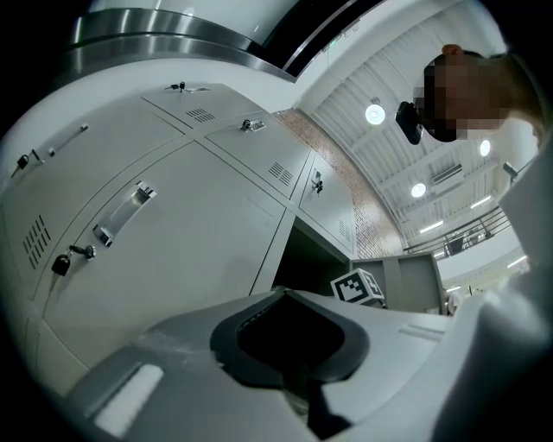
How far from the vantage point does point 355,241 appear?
1.451 feet

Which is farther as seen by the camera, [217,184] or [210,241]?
[217,184]

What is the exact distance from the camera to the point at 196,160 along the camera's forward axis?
214 mm

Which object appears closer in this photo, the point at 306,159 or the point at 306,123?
the point at 306,159

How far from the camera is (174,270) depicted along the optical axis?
134 mm

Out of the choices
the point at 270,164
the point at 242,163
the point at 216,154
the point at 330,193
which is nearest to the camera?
the point at 216,154

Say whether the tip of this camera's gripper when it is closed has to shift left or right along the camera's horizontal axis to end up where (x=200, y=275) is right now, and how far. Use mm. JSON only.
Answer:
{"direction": "left", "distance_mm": 110}

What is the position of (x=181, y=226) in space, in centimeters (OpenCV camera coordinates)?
(-13.7, 0.6, 16.1)

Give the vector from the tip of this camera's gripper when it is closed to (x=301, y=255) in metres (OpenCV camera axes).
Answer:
(0.067, 0.051, 0.293)

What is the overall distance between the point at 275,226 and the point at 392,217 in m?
5.317

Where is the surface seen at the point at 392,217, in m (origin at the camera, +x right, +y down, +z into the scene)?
(3.948, -0.151, 3.657)

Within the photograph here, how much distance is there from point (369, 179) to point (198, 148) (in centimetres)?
442.8

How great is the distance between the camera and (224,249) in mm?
184

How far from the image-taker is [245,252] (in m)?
0.201

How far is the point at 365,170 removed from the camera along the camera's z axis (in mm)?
3232

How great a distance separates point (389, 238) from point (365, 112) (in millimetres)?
2914

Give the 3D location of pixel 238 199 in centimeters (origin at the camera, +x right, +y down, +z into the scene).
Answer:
(-7.4, -4.2, 23.4)

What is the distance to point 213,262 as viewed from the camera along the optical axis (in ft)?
0.552

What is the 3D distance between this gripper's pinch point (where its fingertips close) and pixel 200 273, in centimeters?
12.0

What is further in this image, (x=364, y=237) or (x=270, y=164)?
(x=364, y=237)

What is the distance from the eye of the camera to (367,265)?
334 mm

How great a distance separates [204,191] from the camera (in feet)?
0.660

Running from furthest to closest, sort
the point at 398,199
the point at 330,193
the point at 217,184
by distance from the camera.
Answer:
1. the point at 398,199
2. the point at 330,193
3. the point at 217,184

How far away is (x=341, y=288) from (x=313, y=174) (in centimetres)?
38.9

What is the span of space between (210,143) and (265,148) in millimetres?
164

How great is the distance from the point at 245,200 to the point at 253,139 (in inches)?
9.00

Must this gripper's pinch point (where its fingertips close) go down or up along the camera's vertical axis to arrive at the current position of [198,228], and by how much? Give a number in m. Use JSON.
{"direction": "up", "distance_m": 0.045}
